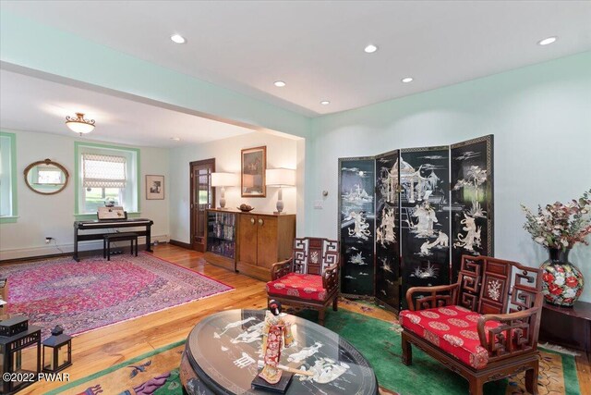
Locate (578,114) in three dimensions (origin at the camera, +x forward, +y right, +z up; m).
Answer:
(2.42, 2.52, 0.74)

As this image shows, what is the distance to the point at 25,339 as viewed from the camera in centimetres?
194

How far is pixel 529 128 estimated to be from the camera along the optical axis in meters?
2.63

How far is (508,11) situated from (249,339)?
284 centimetres

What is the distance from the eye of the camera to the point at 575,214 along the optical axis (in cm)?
230

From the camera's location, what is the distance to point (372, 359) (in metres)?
2.33

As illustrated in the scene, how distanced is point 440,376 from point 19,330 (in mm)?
3121

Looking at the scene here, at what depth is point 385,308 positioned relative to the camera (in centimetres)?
343

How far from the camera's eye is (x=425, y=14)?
74.1 inches

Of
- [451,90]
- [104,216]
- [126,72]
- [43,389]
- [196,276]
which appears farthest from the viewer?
[104,216]

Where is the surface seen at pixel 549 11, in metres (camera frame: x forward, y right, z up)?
(1.85, 1.74, 1.27)

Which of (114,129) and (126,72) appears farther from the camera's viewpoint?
(114,129)

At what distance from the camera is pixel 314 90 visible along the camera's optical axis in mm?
3203

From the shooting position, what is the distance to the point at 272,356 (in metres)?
1.36

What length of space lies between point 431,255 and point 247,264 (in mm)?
2906

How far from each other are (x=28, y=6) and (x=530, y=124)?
417 centimetres

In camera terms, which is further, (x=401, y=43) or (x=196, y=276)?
(x=196, y=276)

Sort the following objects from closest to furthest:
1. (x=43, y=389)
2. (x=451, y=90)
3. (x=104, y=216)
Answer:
1. (x=43, y=389)
2. (x=451, y=90)
3. (x=104, y=216)

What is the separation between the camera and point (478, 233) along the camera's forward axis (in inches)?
109

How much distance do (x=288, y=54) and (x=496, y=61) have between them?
6.40 feet

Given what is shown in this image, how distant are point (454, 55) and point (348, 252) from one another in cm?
257

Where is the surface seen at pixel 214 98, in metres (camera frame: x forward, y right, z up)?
(3.09, -0.92, 1.12)

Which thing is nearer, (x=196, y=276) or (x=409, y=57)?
(x=409, y=57)
